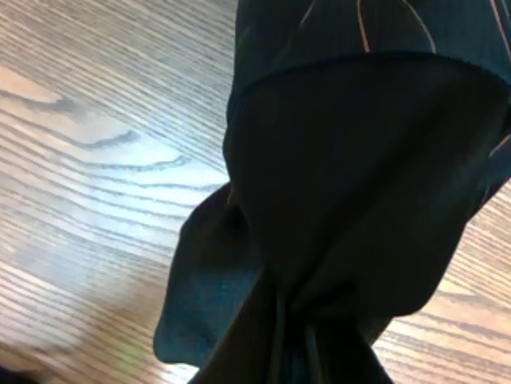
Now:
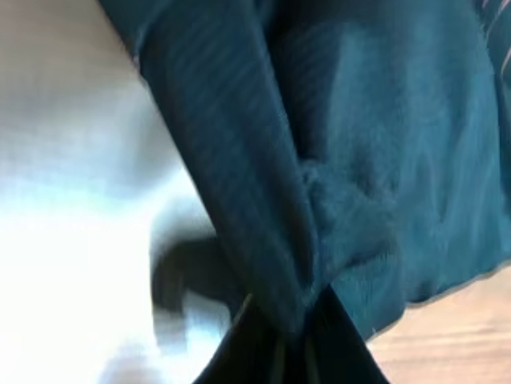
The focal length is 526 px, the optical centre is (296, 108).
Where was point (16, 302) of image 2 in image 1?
[3, 105]
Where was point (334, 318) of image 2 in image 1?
on the gripper
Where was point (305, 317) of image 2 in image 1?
on the gripper
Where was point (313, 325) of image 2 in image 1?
on the gripper
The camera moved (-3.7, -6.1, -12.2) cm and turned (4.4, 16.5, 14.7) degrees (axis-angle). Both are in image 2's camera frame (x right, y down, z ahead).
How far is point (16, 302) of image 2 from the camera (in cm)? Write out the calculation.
Match in image 1: (3, 105)
Lens distortion: small
Corrected for the turn = (3, 105) rotated by (-4.4, -16.5, -14.7) degrees = (-226, 266)
Shift in x = -226 − 16 = -242 px
Pixels from centre = -226 − 296 = -522 px
Depth = (focal length × move right − pixels from centre × move ahead) ÷ shift = (526 × (-3.7) − (-522) × (-12.2)) ÷ (-242) = (-1946.2 − 6368.4) ÷ (-242) = -8314.6 ÷ (-242) = 34.4 cm
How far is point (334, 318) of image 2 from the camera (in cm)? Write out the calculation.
Match in image 1: it moves with the camera, so can't triangulate
Estimated depth ≈ 7.2 cm
